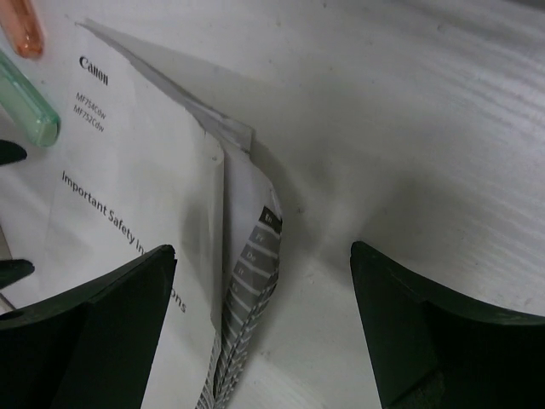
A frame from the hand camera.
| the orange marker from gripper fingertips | 20 centimeters. |
